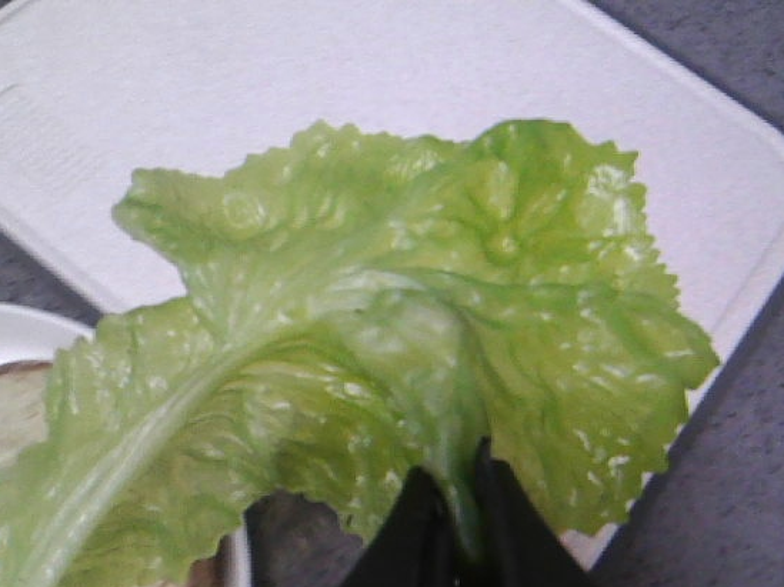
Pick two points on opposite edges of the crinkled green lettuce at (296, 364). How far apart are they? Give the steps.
Physical size ≈ 12.7 cm
Opposite edges: (48, 422), (673, 277)
Apparent size = √((673 − 48)² + (422 − 277)²) = 642 px
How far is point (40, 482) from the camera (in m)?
0.13
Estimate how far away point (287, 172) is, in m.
0.15
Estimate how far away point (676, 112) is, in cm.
29.5
